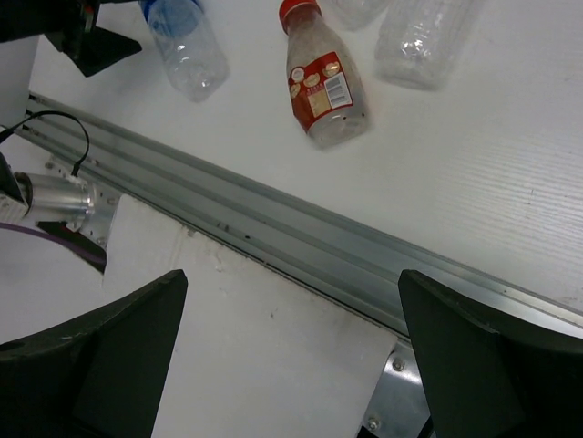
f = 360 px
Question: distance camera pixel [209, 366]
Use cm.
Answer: 41.3 cm

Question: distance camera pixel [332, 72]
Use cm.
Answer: 30.4 cm

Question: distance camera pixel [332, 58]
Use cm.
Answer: 30.6 cm

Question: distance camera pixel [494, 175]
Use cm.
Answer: 28.3 cm

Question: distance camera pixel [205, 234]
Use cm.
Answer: 42.7 cm

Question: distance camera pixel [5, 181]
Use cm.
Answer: 42.9 cm

